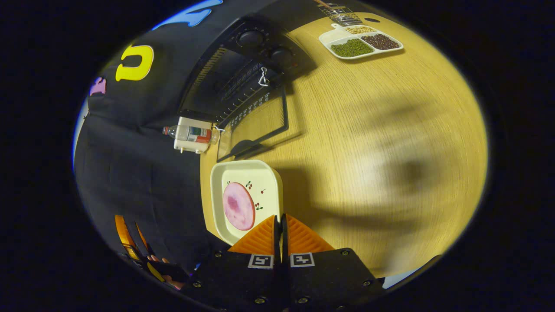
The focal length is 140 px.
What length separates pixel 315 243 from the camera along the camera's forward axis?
0.277 feet

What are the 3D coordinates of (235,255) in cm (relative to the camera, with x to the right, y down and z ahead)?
(-2.6, 6.6, 6.2)

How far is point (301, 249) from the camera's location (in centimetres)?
7.7

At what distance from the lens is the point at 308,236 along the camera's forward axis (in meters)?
0.095

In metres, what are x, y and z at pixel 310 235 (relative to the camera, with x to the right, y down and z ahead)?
(0.027, 0.071, 0.096)

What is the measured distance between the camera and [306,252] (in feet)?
0.240

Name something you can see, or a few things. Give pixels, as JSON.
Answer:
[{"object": "pale wooden table", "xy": [390, 130]}, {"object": "pink ham slice", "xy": [238, 205]}, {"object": "cream plate", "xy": [264, 177]}]

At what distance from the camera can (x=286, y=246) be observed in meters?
0.082

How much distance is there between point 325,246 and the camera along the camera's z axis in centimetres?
7.9

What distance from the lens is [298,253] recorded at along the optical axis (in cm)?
7.3

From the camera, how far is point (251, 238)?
92 millimetres
